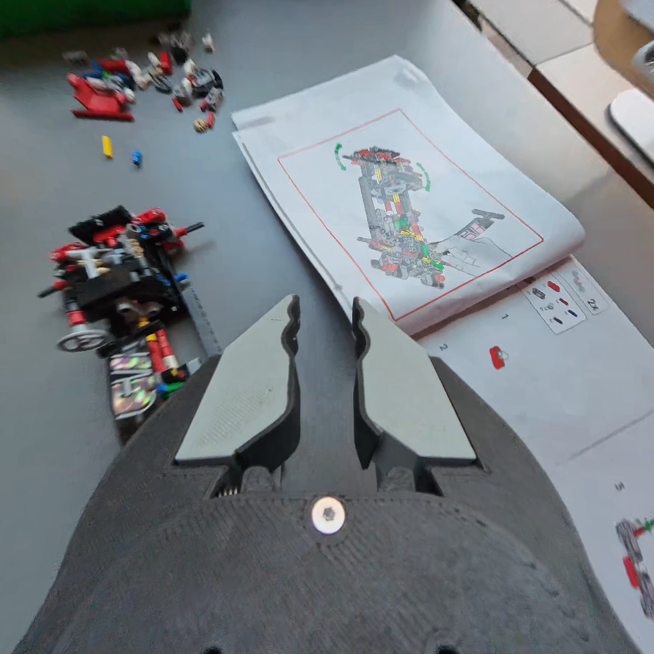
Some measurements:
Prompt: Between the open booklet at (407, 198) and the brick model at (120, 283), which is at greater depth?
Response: It would be the open booklet.

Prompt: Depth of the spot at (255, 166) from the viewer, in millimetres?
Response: It's 240mm away.

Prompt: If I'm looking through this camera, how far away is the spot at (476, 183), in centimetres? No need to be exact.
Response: I'd estimate 23cm.

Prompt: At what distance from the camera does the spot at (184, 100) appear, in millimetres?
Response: It's 274mm away.

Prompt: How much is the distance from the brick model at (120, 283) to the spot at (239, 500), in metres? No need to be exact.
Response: 0.17m or so.

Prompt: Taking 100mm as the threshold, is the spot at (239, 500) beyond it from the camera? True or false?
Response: false

